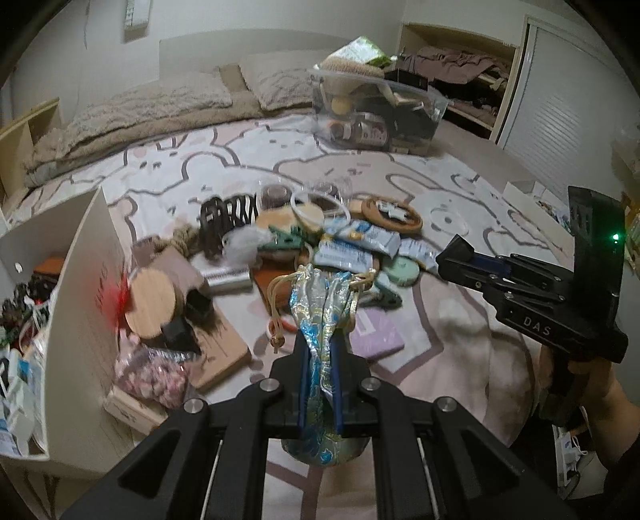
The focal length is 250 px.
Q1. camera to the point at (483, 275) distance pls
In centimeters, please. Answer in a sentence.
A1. The estimated depth of the point at (483, 275) from the camera is 15.5 cm.

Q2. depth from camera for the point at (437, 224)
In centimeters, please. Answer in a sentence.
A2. The point at (437, 224) sits 37.7 cm from the camera.

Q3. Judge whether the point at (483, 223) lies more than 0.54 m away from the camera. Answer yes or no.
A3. No

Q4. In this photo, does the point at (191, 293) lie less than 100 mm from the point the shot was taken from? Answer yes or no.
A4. No

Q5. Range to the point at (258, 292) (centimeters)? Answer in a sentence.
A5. The point at (258, 292) lies at roughly 25.7 cm from the camera.

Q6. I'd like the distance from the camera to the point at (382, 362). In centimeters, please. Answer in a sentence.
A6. In this image, the depth of the point at (382, 362) is roughly 21.4 cm.

